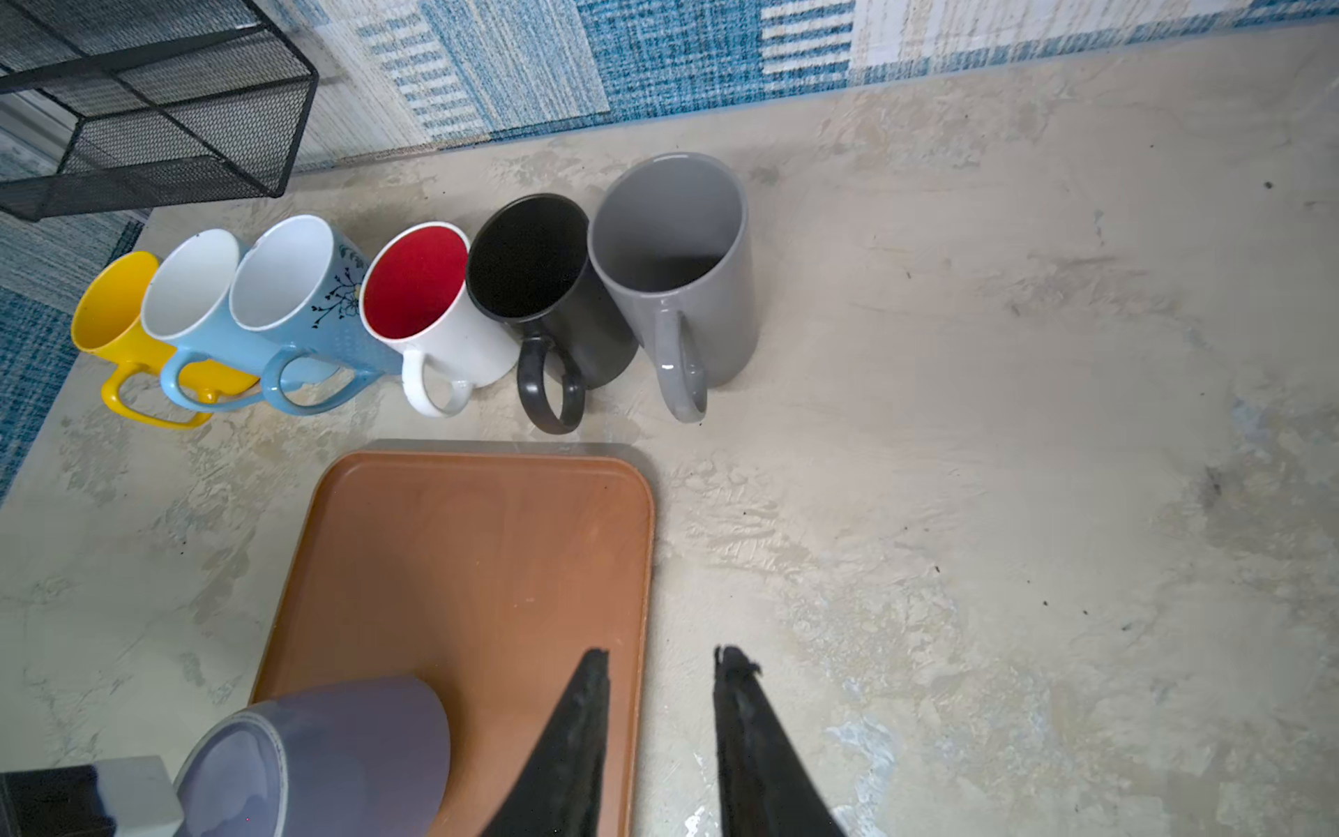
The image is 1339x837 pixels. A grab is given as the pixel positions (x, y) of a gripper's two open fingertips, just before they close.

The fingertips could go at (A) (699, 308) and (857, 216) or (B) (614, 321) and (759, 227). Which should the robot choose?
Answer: B

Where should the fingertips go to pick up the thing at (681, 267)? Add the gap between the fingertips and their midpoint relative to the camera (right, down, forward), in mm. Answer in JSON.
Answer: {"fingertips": [[616, 326], [764, 234]], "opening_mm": 90, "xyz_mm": [15, -65, 250]}

